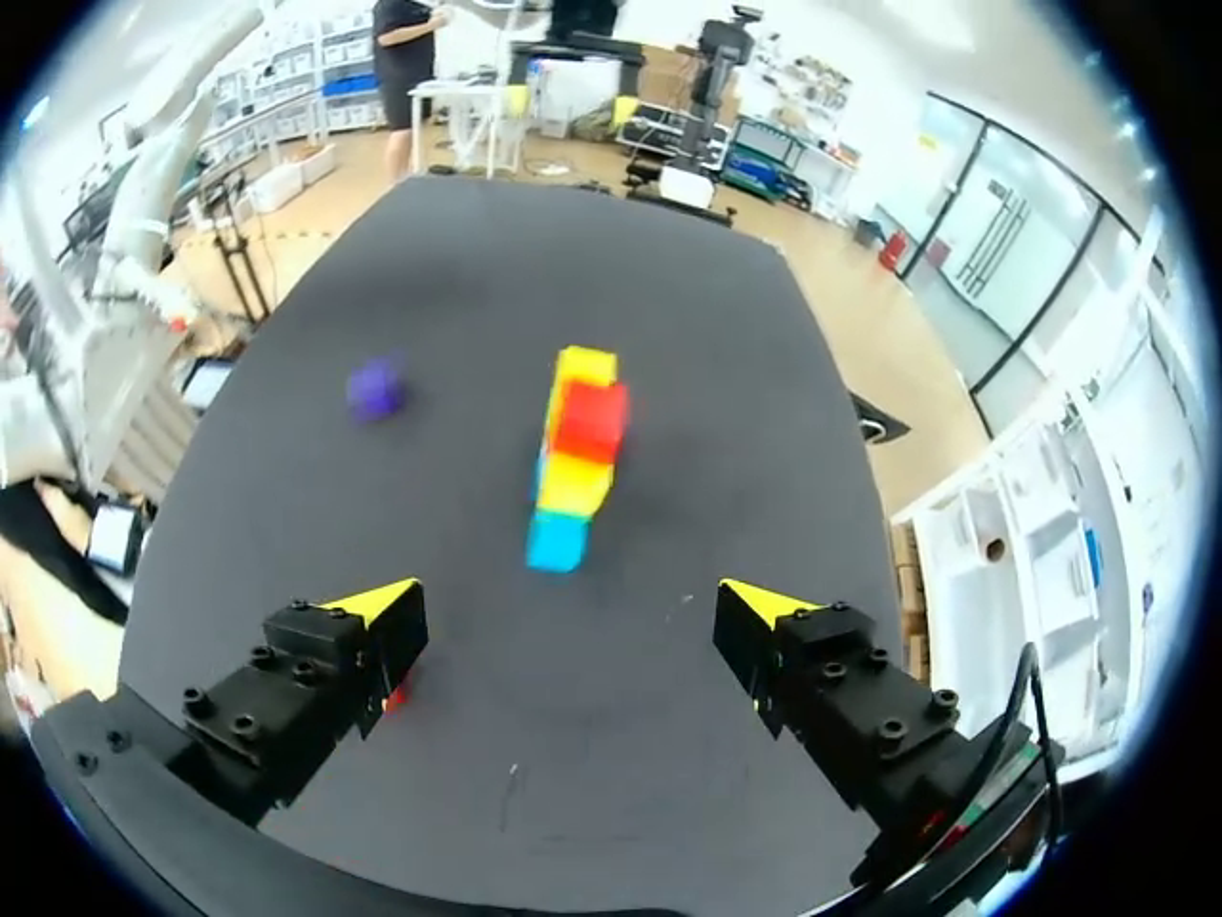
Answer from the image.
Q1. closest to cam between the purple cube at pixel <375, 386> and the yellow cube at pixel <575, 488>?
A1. yellow cube

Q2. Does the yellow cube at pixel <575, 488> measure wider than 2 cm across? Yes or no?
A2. Yes

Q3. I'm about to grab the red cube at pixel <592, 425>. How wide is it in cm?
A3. 3.1

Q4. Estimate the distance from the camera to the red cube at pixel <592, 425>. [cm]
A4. 18.8

